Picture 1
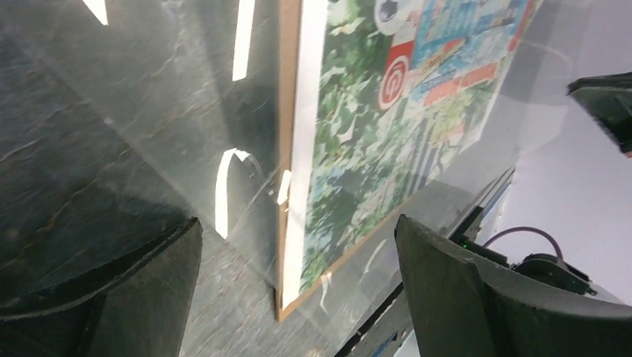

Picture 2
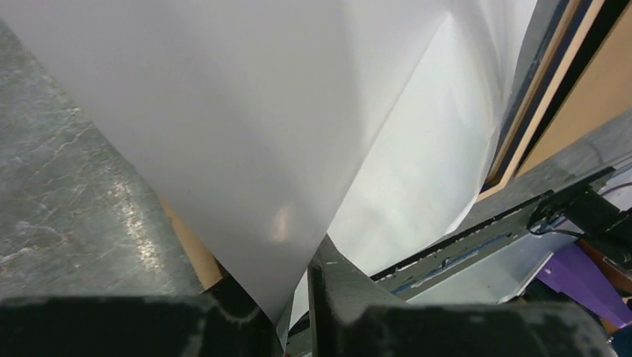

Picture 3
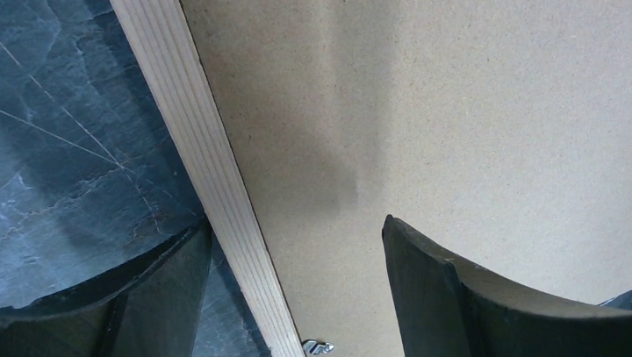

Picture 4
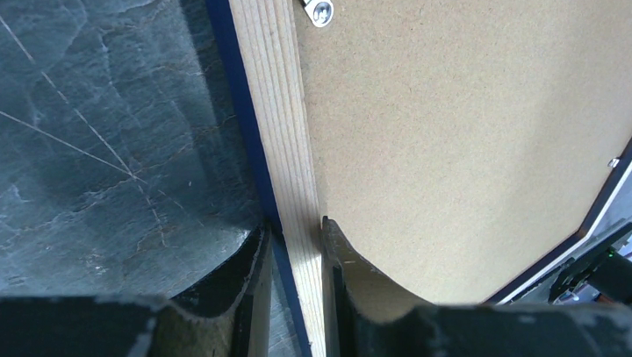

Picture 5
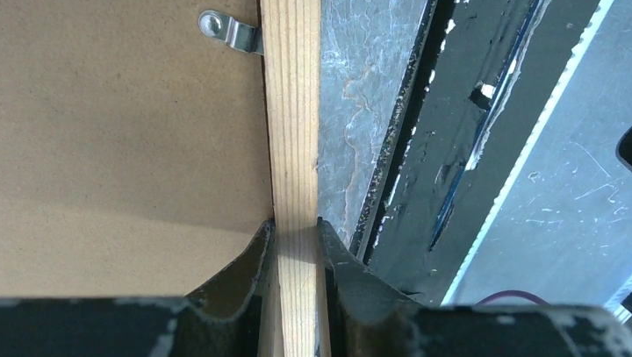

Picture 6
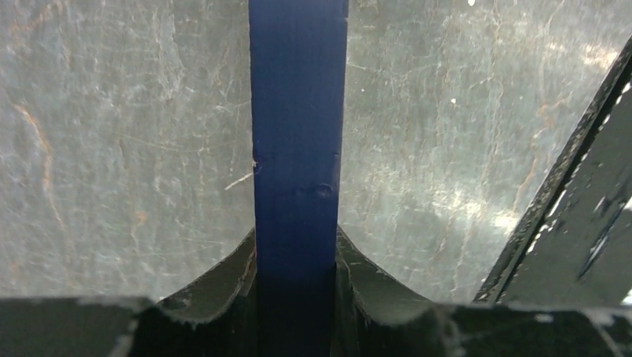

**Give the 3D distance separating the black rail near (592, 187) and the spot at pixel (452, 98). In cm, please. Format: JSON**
{"answer_cm": 17.6}

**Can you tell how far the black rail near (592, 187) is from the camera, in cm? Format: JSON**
{"answer_cm": 40.9}

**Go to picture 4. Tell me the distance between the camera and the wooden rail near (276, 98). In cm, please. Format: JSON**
{"answer_cm": 10.6}

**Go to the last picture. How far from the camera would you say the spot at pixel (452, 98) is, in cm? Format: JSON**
{"answer_cm": 41.0}

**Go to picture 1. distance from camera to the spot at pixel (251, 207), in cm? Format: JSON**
{"answer_cm": 17.4}

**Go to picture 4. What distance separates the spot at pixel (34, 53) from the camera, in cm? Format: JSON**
{"answer_cm": 8.1}

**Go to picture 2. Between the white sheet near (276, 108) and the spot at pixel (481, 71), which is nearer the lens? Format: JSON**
{"answer": "white sheet near (276, 108)"}

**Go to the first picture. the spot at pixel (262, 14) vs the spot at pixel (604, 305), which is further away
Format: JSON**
{"answer": "spot at pixel (262, 14)"}

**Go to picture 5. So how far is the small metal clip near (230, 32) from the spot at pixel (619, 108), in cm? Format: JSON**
{"answer_cm": 37.0}

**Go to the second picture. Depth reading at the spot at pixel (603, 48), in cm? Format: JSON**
{"answer_cm": 31.4}

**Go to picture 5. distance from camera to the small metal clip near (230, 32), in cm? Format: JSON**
{"answer_cm": 11.4}

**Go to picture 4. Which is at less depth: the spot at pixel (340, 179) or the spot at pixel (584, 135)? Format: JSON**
{"answer": "spot at pixel (340, 179)"}

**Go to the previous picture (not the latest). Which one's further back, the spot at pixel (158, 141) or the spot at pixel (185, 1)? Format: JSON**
{"answer": "spot at pixel (158, 141)"}

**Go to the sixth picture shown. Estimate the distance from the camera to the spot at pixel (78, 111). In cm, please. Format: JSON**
{"answer_cm": 48.2}

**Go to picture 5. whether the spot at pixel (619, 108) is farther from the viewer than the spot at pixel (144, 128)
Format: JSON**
{"answer": true}

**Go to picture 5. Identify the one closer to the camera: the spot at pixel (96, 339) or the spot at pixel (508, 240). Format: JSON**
{"answer": "spot at pixel (96, 339)"}

